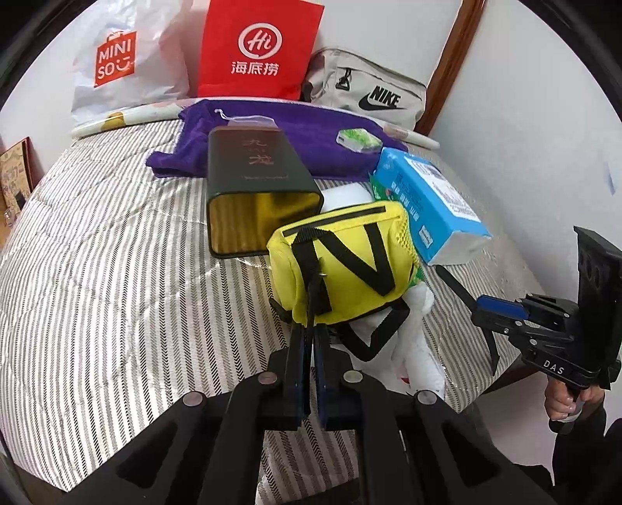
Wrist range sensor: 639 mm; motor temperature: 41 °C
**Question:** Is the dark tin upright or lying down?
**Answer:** Lying down

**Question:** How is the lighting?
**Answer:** Bright and fairly even

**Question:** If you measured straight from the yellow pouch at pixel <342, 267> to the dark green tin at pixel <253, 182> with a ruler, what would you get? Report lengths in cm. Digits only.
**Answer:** 7.9

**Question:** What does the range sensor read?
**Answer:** 639 mm

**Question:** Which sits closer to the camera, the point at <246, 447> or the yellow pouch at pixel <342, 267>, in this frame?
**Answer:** point at <246, 447>

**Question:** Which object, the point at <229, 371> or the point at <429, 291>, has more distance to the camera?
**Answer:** point at <429, 291>

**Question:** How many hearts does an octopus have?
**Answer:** An octopus has three hearts.

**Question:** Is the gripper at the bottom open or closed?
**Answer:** The gripper's jaws look closed, or nearly so.

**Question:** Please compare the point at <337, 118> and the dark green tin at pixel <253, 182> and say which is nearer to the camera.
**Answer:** dark green tin at pixel <253, 182>

